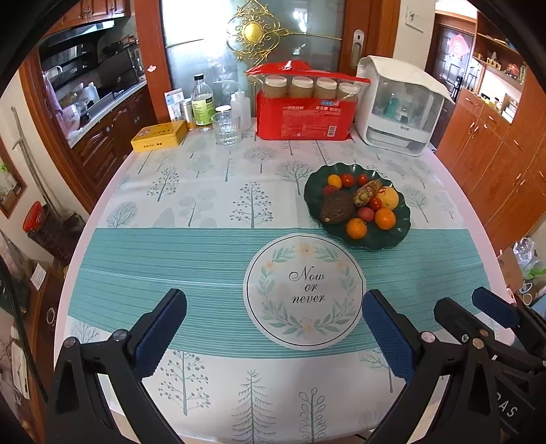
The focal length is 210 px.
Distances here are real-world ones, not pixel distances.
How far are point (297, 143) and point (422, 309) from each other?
0.520 metres

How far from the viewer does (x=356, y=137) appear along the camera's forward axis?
60.8cm

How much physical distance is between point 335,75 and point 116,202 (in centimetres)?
66.0

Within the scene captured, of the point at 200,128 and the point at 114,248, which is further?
the point at 200,128

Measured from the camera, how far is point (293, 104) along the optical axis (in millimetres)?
468

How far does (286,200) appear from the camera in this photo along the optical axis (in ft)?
1.417

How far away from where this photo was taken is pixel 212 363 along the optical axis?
252mm

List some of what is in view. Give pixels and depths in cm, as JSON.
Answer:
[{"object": "table", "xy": [212, 205], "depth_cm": 42.4}]

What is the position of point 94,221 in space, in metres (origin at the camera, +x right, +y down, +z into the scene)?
(-0.459, -0.027, 0.400)

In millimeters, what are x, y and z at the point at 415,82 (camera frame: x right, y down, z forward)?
(397, -409, 363)

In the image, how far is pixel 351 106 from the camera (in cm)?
47.7

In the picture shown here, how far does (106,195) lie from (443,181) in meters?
1.042

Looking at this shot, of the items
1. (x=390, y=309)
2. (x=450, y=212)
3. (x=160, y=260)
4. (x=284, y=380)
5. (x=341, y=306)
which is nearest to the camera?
(x=390, y=309)

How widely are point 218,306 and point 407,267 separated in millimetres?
350

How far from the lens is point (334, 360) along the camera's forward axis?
25.6cm

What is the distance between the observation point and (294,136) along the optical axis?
56.2cm

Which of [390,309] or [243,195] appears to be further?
[243,195]

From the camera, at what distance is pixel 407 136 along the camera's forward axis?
0.500 metres
